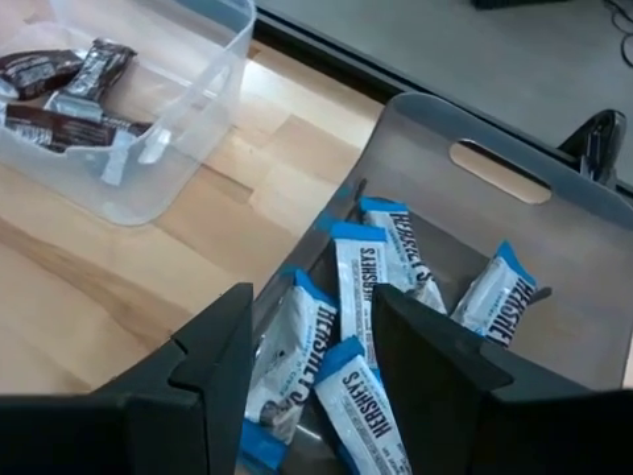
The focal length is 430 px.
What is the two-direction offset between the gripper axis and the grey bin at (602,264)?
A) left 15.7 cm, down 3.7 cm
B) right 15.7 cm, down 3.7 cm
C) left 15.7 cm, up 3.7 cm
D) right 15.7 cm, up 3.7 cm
B
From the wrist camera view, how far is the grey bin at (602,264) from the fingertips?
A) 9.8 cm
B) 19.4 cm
B
